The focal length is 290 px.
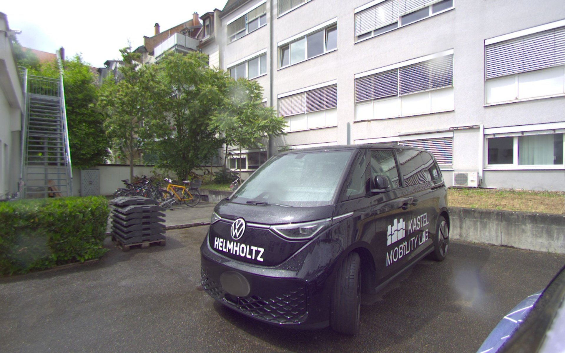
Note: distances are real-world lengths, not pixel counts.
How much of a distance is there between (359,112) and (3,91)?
42.6 feet

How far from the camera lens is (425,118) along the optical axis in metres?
11.9

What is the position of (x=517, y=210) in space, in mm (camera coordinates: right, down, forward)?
(4574, 688, 5603)

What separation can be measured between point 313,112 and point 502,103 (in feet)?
27.6

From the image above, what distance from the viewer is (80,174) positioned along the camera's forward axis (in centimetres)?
1552

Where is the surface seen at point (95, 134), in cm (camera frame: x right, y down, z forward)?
(-1017, -204, 1624)

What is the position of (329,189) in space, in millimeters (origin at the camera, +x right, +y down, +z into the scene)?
(819, 249, 4738)

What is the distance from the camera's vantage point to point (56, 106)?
41.9 ft

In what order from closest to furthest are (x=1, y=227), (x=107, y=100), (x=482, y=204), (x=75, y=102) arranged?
(x=1, y=227) → (x=482, y=204) → (x=107, y=100) → (x=75, y=102)

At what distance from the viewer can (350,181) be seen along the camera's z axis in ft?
9.85

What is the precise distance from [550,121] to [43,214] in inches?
525

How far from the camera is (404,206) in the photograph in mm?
3681

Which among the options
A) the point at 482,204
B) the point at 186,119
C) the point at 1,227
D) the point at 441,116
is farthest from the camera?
the point at 186,119

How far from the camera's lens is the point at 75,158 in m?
15.4

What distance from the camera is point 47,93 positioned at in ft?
49.7

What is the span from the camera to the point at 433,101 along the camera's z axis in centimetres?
1177

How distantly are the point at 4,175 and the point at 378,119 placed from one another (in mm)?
13532

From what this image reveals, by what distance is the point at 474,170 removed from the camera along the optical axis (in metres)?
10.4

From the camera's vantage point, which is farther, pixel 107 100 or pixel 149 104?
pixel 149 104

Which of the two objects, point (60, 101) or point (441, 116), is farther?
point (60, 101)

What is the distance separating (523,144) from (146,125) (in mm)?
14482

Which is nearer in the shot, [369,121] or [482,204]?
[482,204]

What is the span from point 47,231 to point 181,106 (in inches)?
429
